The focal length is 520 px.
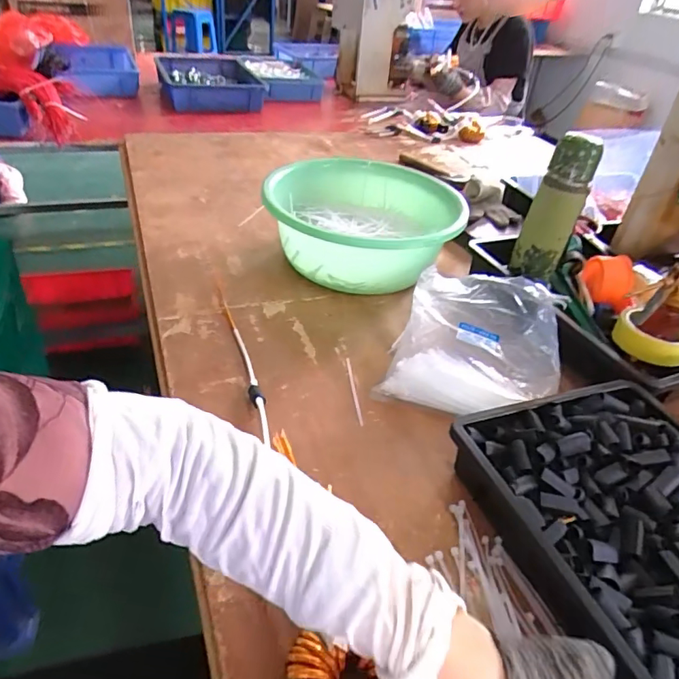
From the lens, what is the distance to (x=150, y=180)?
1.065 meters

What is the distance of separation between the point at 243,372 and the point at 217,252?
11.85 inches

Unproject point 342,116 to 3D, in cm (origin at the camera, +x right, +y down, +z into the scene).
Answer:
(0.9, -67.8, 157.9)

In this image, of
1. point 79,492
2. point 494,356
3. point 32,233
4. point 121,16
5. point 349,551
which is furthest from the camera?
point 32,233

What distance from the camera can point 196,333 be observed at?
0.683 m

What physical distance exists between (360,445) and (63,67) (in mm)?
1291

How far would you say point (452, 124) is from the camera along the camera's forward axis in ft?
4.883

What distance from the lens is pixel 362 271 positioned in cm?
73.5

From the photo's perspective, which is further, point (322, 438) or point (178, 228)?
point (178, 228)

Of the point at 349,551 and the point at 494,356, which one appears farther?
the point at 494,356

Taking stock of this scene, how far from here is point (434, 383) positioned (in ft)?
2.033

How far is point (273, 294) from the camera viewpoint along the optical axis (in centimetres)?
77.6

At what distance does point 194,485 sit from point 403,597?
5.16 inches

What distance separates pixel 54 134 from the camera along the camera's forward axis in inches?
46.56

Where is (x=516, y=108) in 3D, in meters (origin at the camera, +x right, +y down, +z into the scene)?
(0.688, -0.896, 2.014)

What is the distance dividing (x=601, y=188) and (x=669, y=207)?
0.264m

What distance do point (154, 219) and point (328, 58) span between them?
55.51 inches

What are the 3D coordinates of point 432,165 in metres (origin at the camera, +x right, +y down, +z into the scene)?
(0.232, -0.433, 1.295)

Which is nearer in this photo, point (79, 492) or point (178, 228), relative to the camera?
point (79, 492)

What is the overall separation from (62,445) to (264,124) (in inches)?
58.26

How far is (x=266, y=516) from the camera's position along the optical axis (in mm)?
288

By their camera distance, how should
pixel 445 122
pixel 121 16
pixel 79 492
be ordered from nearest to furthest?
pixel 79 492 → pixel 445 122 → pixel 121 16

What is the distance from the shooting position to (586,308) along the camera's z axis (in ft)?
2.550
